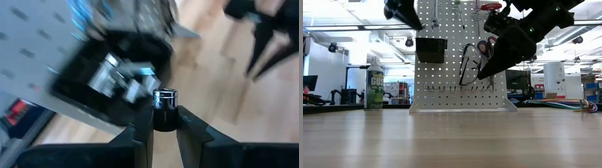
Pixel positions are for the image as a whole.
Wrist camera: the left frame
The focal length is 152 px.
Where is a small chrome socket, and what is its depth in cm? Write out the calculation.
Pixel: (164, 99)
Edge pixels: (153, 110), (176, 110)
Size in the image = 176 - 153 = 23 px
Physical size ~ 1.4 cm
Distance from the camera = focal length * physical size / size in the image = 152 * 1.4 / 23 = 9.3 cm
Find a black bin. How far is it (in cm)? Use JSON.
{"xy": [82, 93], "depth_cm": 18.1}
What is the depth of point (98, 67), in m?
0.191
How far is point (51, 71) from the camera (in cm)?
16.3
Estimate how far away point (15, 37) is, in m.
0.133
